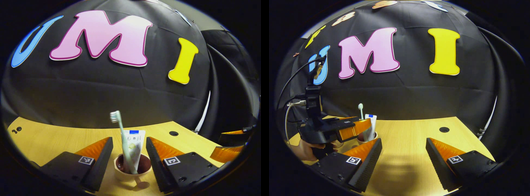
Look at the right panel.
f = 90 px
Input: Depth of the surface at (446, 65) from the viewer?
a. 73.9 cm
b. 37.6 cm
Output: b. 37.6 cm
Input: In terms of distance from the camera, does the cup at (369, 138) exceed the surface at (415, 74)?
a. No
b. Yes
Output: a. No
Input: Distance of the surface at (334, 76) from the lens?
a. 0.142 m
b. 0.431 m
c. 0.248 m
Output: b. 0.431 m
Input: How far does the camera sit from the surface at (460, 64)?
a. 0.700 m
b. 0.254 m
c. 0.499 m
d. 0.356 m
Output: d. 0.356 m
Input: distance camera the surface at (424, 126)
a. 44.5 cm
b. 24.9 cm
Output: a. 44.5 cm
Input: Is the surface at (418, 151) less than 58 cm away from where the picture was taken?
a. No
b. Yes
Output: b. Yes
